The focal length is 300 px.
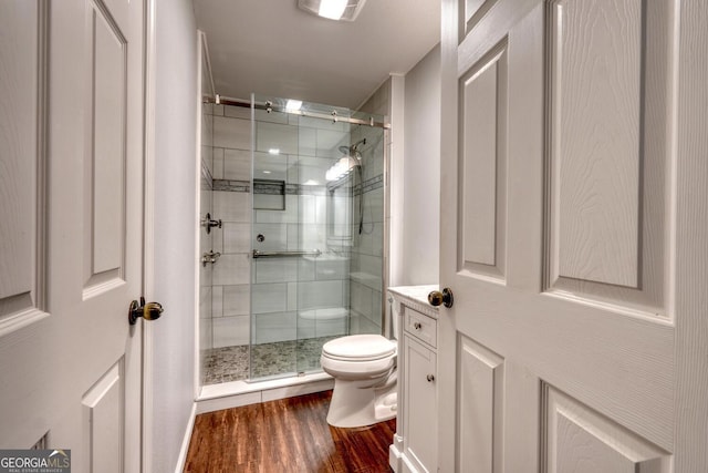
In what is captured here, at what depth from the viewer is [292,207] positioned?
2.47 metres

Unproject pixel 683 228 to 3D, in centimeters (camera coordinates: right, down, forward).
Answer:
(43, -1, 40)

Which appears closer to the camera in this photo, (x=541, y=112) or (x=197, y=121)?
(x=541, y=112)

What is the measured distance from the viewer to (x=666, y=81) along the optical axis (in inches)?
16.5

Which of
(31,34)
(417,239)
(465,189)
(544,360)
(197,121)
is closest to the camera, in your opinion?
(31,34)

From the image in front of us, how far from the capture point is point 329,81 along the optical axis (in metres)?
2.46

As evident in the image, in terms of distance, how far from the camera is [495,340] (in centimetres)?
75

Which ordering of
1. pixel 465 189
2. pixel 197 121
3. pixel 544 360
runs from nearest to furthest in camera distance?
1. pixel 544 360
2. pixel 465 189
3. pixel 197 121

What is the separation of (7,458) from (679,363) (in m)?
0.85

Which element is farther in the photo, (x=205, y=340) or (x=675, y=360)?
(x=205, y=340)

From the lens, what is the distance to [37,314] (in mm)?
411

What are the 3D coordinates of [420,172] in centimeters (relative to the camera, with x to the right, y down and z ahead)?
(48, -46, 214)

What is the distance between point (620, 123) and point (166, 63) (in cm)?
134

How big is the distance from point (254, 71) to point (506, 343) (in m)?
2.49

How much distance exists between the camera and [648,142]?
0.44 metres

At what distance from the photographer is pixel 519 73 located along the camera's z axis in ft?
2.21

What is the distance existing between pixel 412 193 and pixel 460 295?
1445 mm

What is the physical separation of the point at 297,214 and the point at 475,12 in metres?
1.89

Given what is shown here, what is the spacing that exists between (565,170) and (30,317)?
88 centimetres

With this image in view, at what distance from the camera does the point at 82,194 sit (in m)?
0.52

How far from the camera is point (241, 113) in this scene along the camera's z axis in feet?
9.43

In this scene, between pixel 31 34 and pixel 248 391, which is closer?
pixel 31 34

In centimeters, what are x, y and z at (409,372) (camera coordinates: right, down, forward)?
(26, 63, 139)
